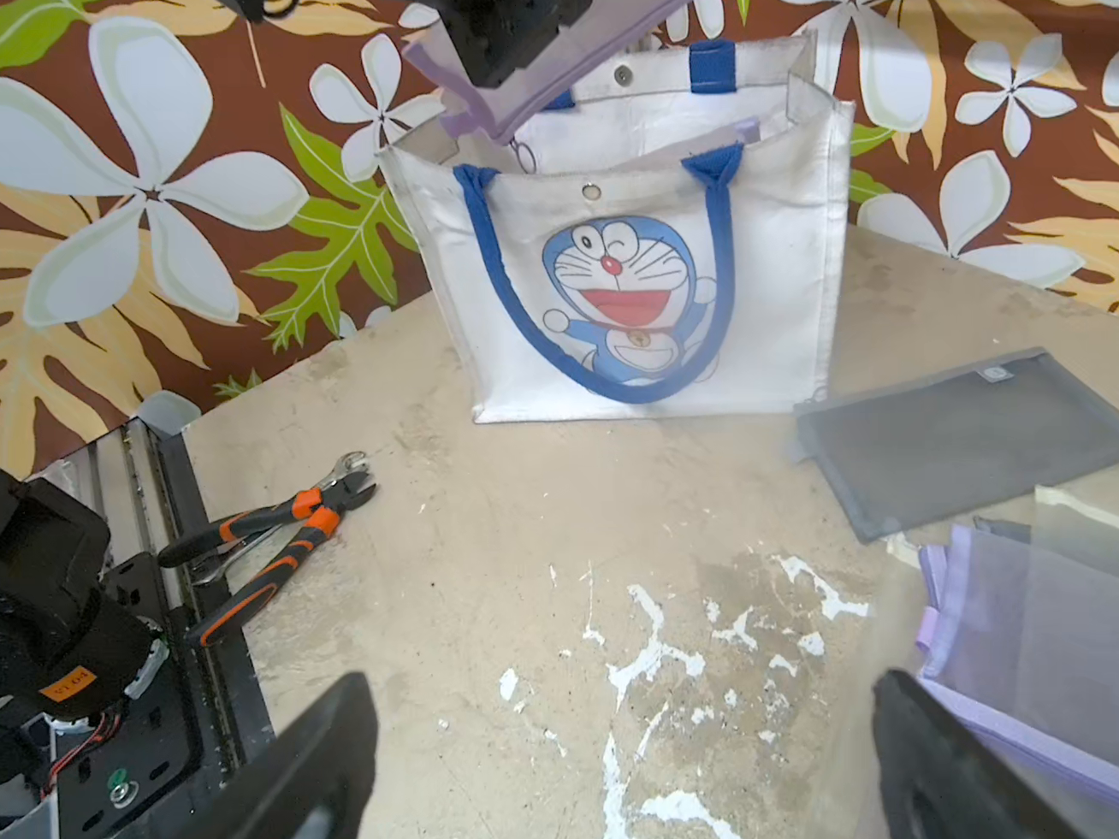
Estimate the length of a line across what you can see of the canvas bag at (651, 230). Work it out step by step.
Real size: about 30.0 cm
Endpoints: (416, 239), (845, 223)
Apparent size = sqrt((845 - 416)^2 + (239 - 223)^2) = 429 px
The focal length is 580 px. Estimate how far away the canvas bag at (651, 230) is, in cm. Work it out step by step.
Depth = focal length * real size / apparent size = 580 * 30.0 / 429 = 40.6 cm
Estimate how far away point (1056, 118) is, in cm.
50.1
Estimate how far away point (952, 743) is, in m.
0.076
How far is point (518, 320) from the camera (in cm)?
40.8
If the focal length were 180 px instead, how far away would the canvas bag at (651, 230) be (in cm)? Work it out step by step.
Depth = focal length * real size / apparent size = 180 * 30.0 / 429 = 12.6 cm
